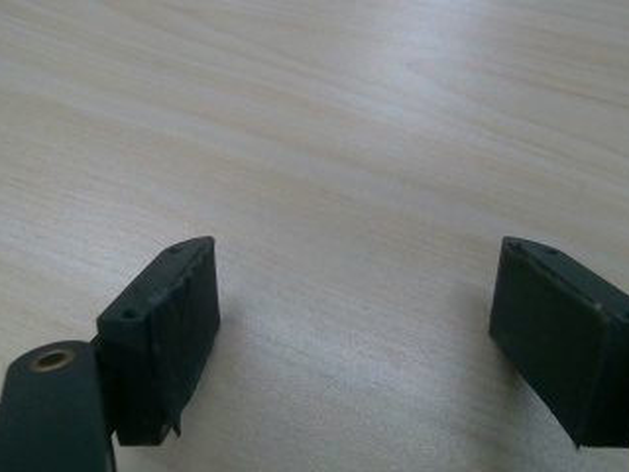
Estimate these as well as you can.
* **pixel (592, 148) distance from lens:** 5.4 inches
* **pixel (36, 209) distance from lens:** 4.9 inches
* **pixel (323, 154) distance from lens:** 5.3 inches
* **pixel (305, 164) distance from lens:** 5.2 inches
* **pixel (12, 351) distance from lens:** 4.1 inches
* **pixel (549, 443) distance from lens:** 3.7 inches
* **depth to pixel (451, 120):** 5.6 inches
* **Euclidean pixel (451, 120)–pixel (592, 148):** 1.8 inches
